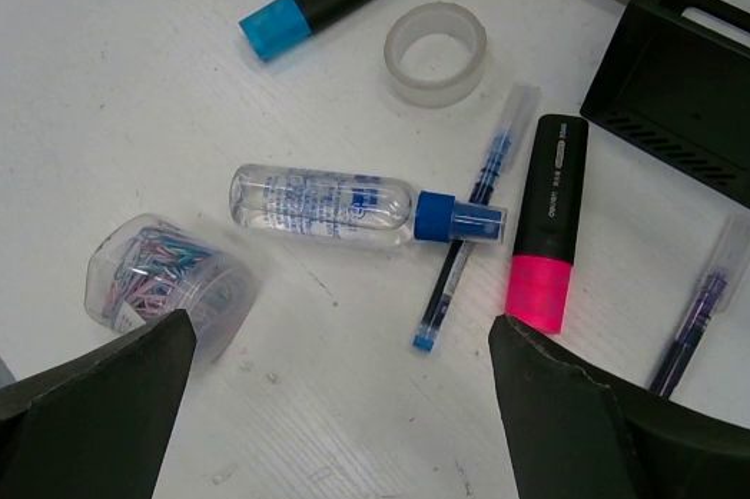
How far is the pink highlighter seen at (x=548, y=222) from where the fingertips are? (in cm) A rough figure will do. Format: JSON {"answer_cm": 14}
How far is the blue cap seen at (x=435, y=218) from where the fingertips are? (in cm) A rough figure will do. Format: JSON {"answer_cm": 12}
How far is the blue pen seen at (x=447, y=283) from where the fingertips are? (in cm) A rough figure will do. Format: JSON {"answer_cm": 13}
